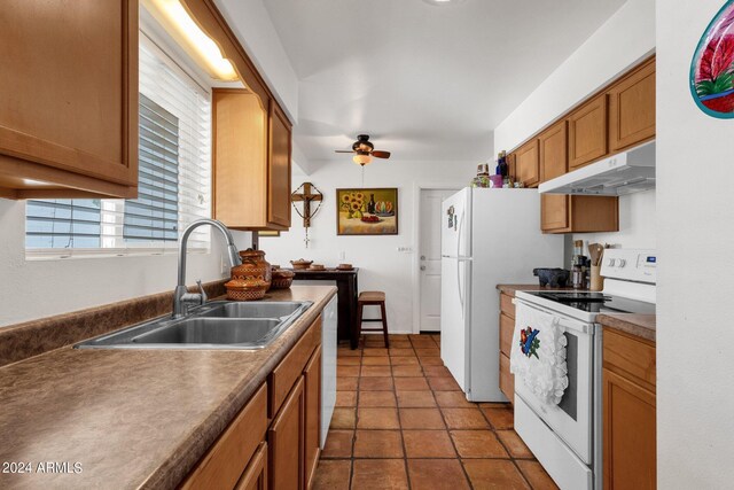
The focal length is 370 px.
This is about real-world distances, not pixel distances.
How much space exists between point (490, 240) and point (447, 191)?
230 cm

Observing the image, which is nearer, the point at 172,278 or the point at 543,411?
the point at 172,278

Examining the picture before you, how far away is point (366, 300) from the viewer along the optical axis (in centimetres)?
418

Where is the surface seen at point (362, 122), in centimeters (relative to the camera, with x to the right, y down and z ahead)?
(-4, -118, 353)

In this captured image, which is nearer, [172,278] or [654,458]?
[654,458]

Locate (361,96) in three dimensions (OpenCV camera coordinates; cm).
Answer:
(-4, -119, 296)

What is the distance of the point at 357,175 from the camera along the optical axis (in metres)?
4.93

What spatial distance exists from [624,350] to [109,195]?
67.0 inches

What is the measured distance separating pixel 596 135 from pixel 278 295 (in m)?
2.11

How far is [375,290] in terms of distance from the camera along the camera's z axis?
192 inches

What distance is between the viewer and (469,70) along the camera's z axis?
256 centimetres

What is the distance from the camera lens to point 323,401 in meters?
1.97

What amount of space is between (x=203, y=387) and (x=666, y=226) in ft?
3.98

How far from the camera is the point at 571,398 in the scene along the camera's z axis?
1693 mm

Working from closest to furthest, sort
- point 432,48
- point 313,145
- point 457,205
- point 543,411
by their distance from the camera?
point 543,411 < point 432,48 < point 457,205 < point 313,145

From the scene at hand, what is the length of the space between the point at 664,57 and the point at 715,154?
0.33 metres

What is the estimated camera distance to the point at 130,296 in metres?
1.32

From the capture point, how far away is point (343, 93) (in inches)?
114

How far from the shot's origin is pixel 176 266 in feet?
5.44

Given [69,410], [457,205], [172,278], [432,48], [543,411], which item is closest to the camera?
[69,410]

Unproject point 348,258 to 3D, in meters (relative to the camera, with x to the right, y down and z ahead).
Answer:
(-0.25, 0.18, 4.93)

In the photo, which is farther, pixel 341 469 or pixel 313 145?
pixel 313 145

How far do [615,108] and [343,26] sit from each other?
5.18 ft
